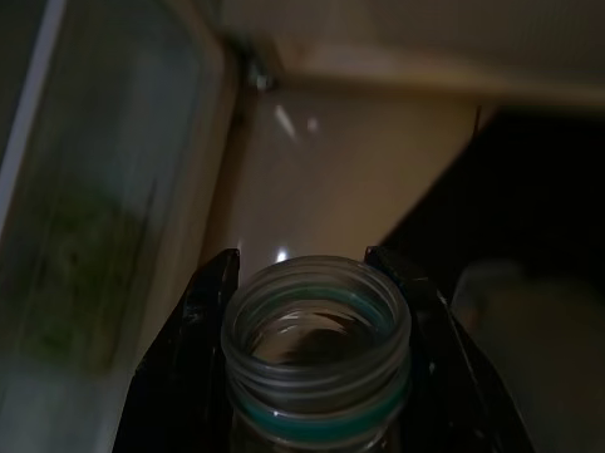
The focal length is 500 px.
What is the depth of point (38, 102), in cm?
29.8
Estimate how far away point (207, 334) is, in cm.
7.5
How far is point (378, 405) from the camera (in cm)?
6.9
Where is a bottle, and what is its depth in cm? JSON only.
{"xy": [315, 330], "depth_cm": 8.6}
